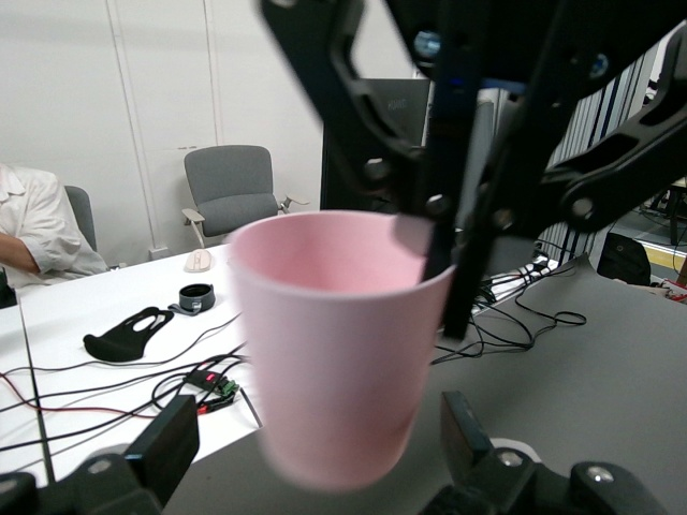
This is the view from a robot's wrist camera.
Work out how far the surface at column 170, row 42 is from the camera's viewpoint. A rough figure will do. roughly 191 cm
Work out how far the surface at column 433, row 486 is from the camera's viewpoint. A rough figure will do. roughly 51 cm
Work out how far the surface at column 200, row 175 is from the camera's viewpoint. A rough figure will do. roughly 203 cm
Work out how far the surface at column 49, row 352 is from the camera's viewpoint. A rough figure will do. roughly 75 cm
